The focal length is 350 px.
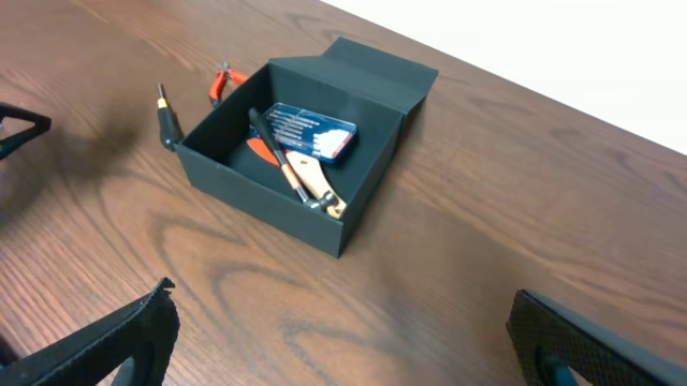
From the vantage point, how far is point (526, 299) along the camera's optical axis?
8.8 centimetres

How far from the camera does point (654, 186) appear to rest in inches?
19.88

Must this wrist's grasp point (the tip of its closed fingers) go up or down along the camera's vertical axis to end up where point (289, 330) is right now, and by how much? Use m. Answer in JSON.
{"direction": "down", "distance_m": 0.102}

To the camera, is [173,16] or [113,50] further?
[173,16]

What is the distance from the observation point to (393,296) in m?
0.371

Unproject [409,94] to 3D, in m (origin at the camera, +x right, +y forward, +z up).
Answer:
(0.107, 0.536, 0.149)

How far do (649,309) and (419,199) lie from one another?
28.1 centimetres

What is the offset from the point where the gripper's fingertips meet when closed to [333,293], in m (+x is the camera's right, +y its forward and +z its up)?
(-0.007, 0.272, -0.073)

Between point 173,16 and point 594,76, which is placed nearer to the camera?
point 594,76

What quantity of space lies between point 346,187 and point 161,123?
0.867 feet

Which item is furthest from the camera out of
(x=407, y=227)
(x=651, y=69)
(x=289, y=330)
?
(x=651, y=69)

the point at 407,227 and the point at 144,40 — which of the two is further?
the point at 144,40

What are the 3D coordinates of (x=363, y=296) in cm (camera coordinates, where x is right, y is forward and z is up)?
(2.5, 36.8, -11.1)

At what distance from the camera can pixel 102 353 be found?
0.223ft

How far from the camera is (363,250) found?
15.74 inches

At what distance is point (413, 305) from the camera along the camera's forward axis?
14.45 inches

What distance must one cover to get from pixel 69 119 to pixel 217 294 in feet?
1.134

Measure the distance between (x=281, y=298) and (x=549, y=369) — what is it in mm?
307

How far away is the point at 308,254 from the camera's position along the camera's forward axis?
15.39 inches

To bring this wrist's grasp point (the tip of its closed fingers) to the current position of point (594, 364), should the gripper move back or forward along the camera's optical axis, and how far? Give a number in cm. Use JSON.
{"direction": "back", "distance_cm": 3.0}

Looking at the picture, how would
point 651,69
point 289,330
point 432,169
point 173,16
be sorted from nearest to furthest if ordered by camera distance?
1. point 289,330
2. point 432,169
3. point 651,69
4. point 173,16

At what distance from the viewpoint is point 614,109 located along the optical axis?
0.574 metres

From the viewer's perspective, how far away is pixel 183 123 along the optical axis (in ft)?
1.613

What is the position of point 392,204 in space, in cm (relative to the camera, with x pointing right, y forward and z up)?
(6.6, 44.2, -1.6)

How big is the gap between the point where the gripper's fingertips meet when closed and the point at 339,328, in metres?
0.271

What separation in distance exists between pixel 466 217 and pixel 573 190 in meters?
0.176

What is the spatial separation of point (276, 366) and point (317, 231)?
0.132 m
